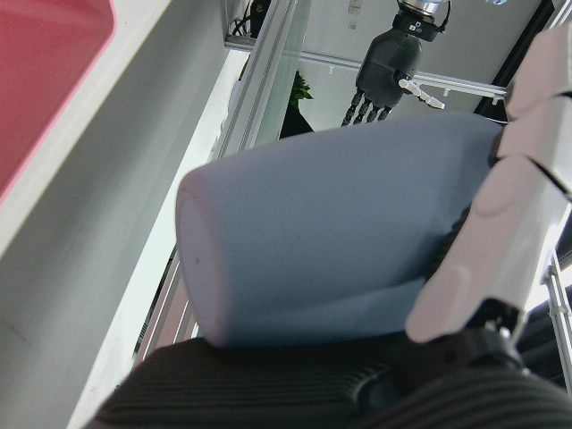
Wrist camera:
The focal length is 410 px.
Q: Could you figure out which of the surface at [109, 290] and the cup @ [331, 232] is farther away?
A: That's the surface at [109, 290].
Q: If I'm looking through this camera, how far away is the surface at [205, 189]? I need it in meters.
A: Roughly 0.105 m.
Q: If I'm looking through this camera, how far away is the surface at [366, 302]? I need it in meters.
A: Depth: 0.106 m.
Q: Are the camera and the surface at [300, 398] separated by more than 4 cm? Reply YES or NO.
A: YES.
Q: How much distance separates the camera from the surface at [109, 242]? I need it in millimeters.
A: The depth is 630 mm.
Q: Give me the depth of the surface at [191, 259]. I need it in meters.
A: Roughly 0.110 m.
